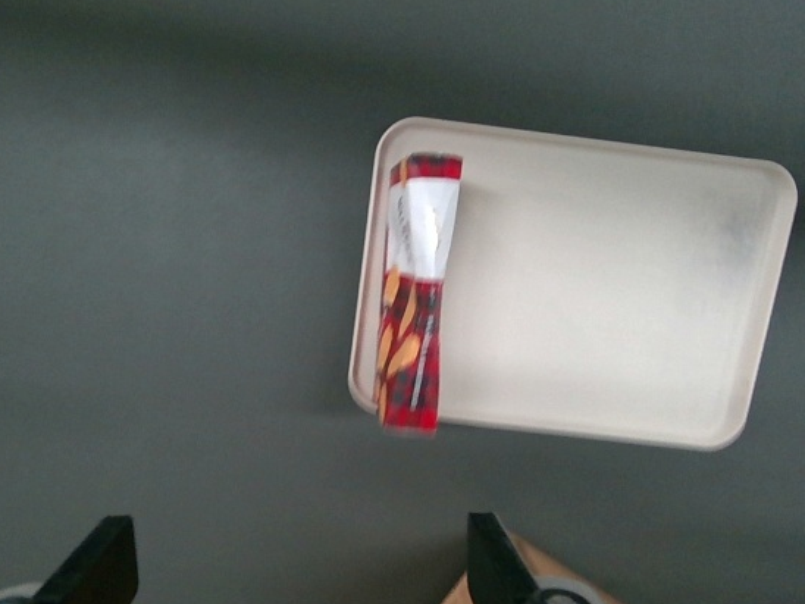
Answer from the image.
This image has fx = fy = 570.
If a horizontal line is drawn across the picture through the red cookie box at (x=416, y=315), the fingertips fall below it.
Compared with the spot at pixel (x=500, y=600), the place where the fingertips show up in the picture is higher.
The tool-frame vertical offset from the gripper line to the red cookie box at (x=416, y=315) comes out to 2.3 cm up.
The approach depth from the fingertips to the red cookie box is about 27.6 cm.
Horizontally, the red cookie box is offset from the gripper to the right.
